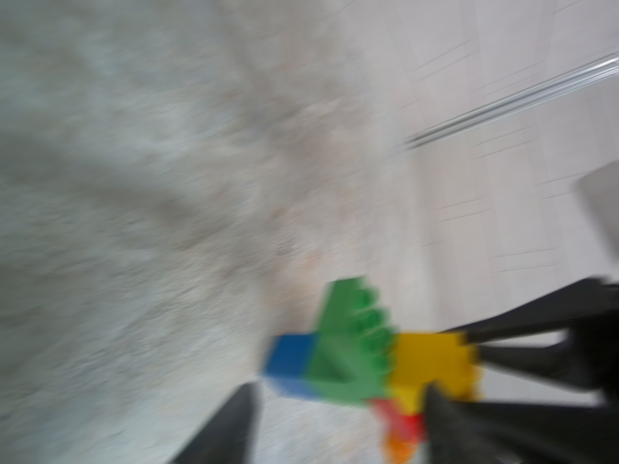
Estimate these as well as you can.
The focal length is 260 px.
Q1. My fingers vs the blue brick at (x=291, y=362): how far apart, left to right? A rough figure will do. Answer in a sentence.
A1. I'd say 3 centimeters to the left.

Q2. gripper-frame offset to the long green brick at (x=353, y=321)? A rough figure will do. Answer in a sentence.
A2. It's 1 centimeter to the right, 1 centimeter up and 3 centimeters forward.

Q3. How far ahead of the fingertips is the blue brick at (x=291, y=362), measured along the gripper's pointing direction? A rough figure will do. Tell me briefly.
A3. About 6 centimeters.

